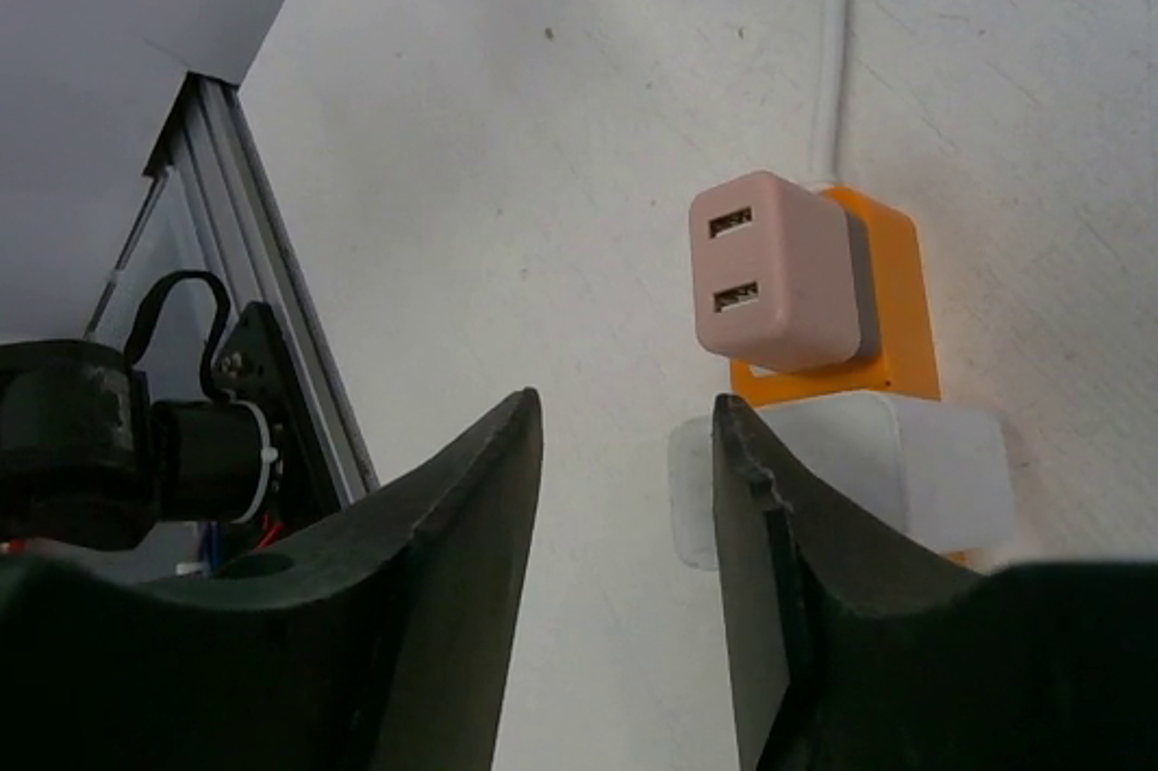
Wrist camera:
Operator: Scanning this photo from top to bottom, which of the white plug or the pink charger do you reach last?
Robot: The white plug.
Operator: Poking the pink charger so it moves away from the image's vertical centre line: left or right side?
Robot: Left.
